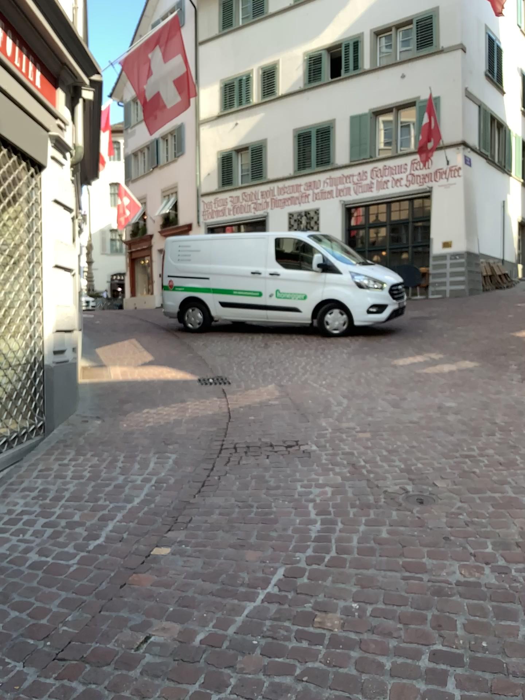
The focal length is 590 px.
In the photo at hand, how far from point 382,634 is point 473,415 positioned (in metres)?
3.02

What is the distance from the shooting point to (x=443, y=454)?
3967 millimetres

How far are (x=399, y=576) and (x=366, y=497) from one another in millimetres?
847

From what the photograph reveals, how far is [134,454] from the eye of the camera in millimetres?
4238

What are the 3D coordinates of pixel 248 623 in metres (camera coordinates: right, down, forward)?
(-0.06, 1.05, 2.25)

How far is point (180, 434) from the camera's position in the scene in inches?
185

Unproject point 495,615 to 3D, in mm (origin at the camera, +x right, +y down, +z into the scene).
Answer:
(860, 994, 2184)

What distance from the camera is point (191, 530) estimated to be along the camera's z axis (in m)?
3.05

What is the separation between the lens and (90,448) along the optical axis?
434cm

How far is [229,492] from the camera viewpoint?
139 inches

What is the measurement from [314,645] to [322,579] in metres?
0.43

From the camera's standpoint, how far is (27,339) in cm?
453

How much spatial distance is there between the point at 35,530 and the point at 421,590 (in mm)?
1979

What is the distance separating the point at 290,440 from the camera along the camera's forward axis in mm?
4488

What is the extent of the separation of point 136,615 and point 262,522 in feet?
2.95

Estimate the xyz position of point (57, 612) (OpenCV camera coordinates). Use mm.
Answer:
(-849, 1089, 2418)

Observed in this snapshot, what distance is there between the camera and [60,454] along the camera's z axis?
420 centimetres
